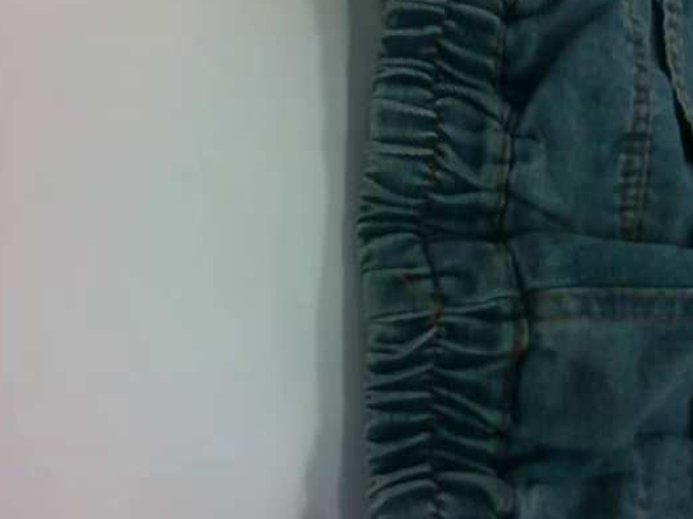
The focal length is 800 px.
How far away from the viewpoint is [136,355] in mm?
184

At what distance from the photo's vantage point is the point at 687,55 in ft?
0.992

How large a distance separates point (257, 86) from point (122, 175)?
0.045 metres

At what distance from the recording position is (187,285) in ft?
0.634

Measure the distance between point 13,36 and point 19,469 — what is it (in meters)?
0.095

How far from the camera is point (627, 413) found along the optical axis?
0.232m

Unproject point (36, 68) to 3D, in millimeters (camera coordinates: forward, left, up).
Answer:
(182, 70, 43)

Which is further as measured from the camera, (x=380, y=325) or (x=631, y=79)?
(x=631, y=79)

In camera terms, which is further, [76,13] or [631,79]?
[631,79]

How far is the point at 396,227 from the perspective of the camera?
0.736ft

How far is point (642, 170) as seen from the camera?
268mm

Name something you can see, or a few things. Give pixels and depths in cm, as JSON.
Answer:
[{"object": "puckered elastic waist", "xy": [433, 294], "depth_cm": 21.9}]

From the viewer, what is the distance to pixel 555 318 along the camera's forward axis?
0.733 ft

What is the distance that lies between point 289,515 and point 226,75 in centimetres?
11.3

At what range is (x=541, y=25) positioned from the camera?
24.9cm

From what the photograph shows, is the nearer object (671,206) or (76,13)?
(76,13)

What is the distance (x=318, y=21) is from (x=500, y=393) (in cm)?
11.5

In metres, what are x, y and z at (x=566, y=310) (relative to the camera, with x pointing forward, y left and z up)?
(0.225, -0.061, -0.014)
